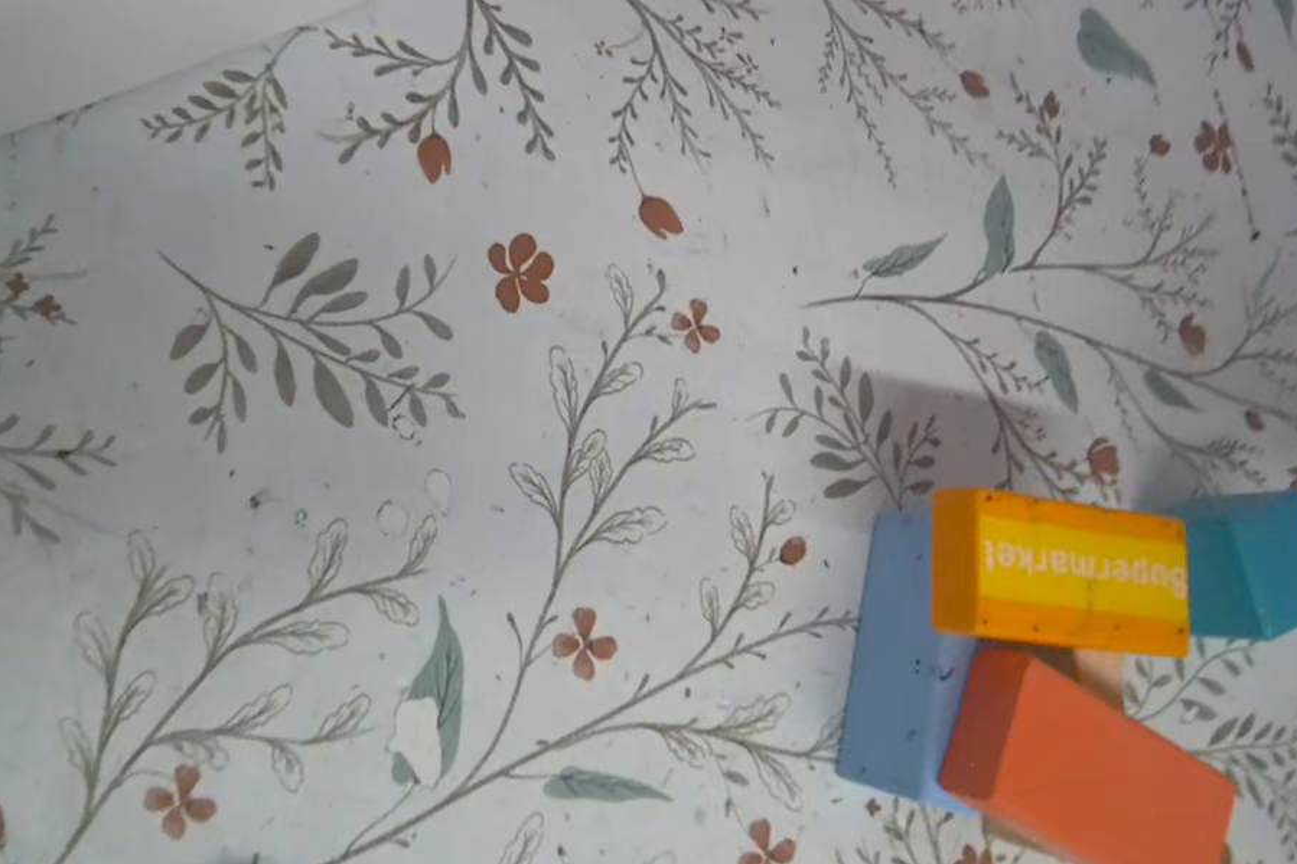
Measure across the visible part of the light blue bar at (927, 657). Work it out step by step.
Physical size ≈ 2.8 cm
Edges: (853, 649), (972, 662)
Size in pixels = sqrt((972 - 853)^2 + (662 - 649)^2) = 120 px
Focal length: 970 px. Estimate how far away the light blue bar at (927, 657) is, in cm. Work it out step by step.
Distance from the camera = focal length * physical size / size in pixels = 970 * 2.8 / 120 = 22.6 cm
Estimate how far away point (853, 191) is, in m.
0.257
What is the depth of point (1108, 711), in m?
0.203
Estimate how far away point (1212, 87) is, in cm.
30.8
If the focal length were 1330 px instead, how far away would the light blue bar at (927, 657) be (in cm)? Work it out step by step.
Distance from the camera = focal length * physical size / size in pixels = 1330 * 2.8 / 120 = 31.0 cm
